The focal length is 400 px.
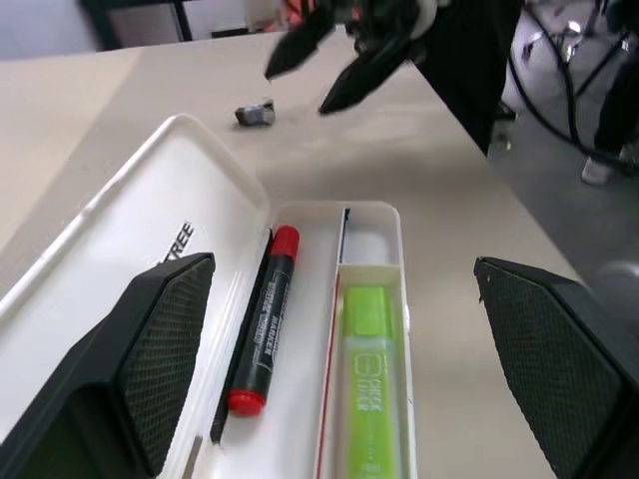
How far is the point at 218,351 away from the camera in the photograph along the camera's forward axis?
0.648 ft

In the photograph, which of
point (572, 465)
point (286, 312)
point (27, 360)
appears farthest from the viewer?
point (286, 312)

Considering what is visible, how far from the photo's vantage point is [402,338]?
0.198m

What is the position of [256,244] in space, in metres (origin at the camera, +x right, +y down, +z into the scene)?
(-0.040, 0.003, 0.256)

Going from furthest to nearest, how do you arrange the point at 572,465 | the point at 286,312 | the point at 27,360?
the point at 286,312 → the point at 27,360 → the point at 572,465

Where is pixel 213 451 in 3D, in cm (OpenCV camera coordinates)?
(-4.7, 9.6, 17.6)

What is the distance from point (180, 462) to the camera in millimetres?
164

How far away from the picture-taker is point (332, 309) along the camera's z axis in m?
0.218

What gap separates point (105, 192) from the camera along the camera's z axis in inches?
6.34

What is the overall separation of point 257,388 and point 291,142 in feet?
0.842

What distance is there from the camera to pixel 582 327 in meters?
0.064

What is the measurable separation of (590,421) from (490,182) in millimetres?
279

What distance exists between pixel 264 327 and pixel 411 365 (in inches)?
3.19

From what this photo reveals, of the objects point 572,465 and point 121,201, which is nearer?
point 572,465

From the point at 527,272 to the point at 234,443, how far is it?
0.156 metres

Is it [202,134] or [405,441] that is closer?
[405,441]

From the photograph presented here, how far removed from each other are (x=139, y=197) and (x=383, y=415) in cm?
14.9

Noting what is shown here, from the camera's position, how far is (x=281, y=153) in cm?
36.4

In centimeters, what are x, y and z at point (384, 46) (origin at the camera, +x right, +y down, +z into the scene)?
(4.1, -12.0, 24.0)

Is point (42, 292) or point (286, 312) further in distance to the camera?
point (286, 312)

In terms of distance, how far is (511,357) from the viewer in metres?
0.084

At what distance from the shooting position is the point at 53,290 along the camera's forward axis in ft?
0.460

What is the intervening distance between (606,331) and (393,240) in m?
0.201
